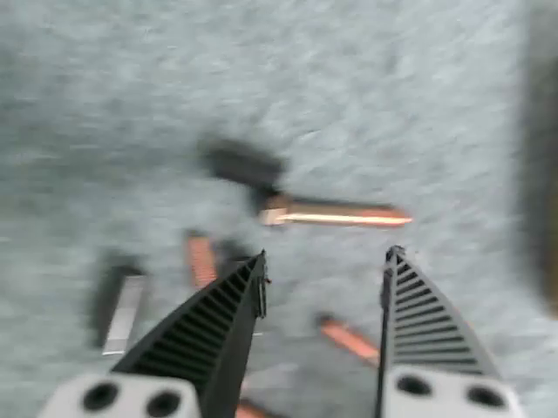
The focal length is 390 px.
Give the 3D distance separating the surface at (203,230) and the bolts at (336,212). The distance is about 6.5 centimeters.
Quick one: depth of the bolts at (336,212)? I'd estimate 19.4 centimeters.
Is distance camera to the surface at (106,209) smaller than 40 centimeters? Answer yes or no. Yes.
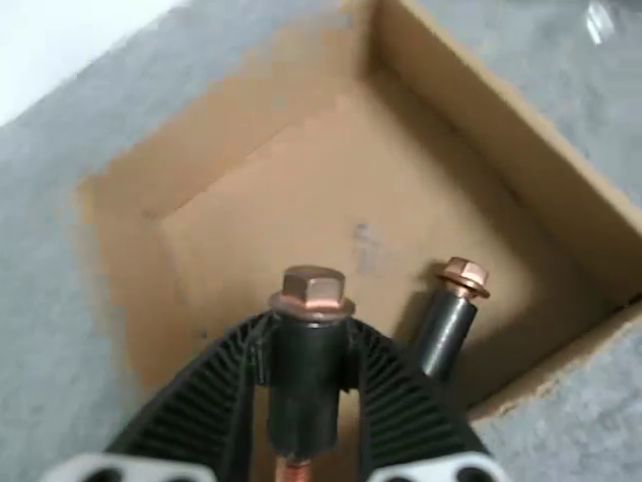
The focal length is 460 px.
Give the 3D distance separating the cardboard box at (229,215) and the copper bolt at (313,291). The distance is about 12.4 centimeters.
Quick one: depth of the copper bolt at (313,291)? I'd estimate 11.3 centimeters.
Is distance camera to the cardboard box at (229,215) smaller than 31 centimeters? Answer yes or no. Yes.
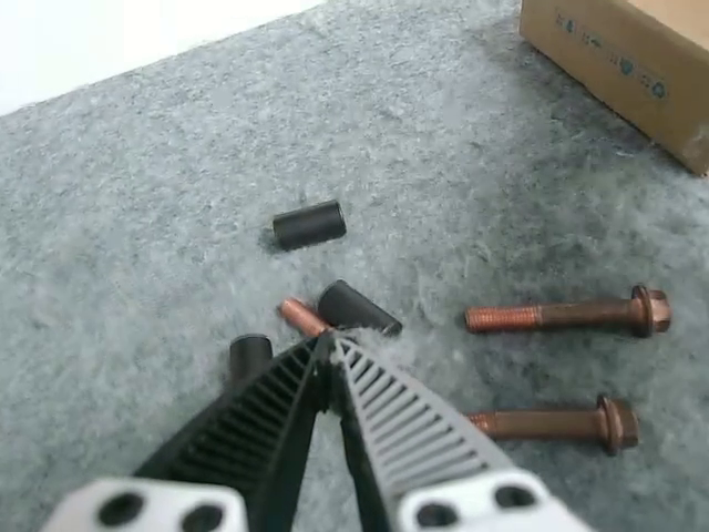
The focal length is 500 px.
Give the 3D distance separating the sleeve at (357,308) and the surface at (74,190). The distance is about 21.3 centimeters.
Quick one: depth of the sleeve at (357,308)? I'd estimate 20.6 centimeters.
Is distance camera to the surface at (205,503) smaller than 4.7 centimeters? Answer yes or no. No.
